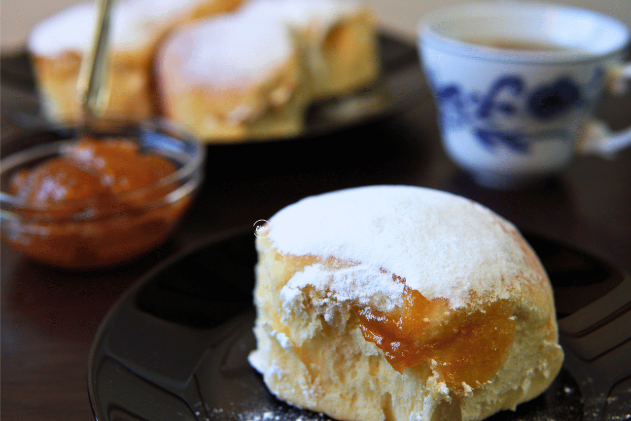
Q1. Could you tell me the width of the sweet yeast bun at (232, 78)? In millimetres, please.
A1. 65 mm.

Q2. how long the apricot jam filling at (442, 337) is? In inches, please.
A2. 1.5 in.

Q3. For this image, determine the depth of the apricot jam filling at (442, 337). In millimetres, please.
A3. 226 mm.

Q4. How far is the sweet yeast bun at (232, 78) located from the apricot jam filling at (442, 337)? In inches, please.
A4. 6.8 in.

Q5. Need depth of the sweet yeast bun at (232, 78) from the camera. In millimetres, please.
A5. 358 mm.

